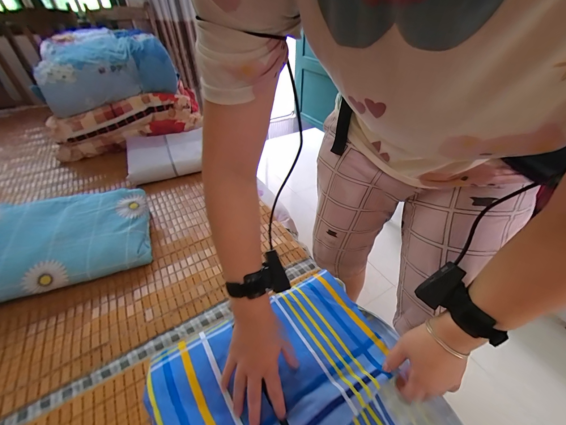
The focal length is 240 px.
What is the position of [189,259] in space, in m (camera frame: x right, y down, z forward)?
(-0.238, 0.119, 0.620)

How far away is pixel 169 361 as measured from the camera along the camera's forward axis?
397mm

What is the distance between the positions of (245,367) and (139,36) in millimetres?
1181

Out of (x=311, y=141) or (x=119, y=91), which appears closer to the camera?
(x=119, y=91)

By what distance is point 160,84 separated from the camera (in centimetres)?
98.6

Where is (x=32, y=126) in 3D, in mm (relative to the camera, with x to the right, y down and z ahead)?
(-1153, -393, 1116)

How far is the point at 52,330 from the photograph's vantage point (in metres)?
0.48

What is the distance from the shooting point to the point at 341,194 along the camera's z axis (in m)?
0.54

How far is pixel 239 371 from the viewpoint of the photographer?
0.37 m

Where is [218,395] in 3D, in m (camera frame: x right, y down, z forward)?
(-0.099, 0.281, 0.374)

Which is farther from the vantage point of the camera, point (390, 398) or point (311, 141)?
point (311, 141)

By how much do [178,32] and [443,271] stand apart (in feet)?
5.74

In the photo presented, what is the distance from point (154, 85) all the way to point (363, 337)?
1125 millimetres

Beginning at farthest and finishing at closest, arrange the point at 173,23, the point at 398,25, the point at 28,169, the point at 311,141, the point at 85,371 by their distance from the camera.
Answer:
the point at 311,141, the point at 173,23, the point at 28,169, the point at 85,371, the point at 398,25

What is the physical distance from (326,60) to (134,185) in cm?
81.1

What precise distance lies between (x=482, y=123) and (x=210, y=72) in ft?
0.85

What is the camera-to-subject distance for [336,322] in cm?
45.5

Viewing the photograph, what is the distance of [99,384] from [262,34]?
1.904ft

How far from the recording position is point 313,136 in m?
1.93

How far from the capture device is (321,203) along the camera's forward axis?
59.5 centimetres

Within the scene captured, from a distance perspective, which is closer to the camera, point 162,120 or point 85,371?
point 85,371

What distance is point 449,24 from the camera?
0.16 m

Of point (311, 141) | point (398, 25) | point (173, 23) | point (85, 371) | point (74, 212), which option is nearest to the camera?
point (398, 25)
